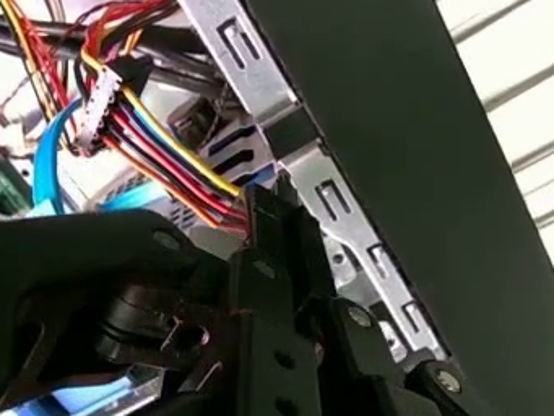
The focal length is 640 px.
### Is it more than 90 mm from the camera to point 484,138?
Yes

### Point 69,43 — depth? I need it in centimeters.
25.4 cm

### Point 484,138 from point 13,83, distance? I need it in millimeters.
237 mm

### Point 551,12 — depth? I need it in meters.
0.331 m

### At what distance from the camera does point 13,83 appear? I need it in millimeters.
314 mm

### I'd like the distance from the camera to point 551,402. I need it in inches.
7.9 in

